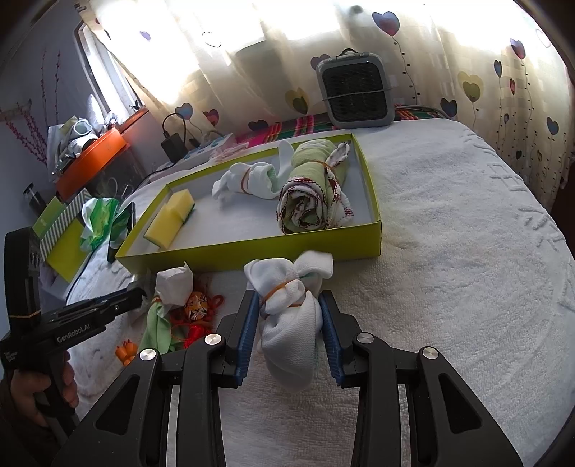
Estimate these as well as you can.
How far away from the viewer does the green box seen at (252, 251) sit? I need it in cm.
Somewhere near 15.5 centimetres.

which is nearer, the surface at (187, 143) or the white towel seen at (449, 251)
Pretty sure it's the white towel seen at (449, 251).

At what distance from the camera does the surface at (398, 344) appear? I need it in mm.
I'd say 103 millimetres.

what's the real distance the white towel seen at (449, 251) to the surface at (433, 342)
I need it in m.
Close to 0.069 metres.

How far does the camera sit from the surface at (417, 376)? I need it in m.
Roughly 0.059 metres from the viewpoint.

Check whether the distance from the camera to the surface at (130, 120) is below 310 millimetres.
No

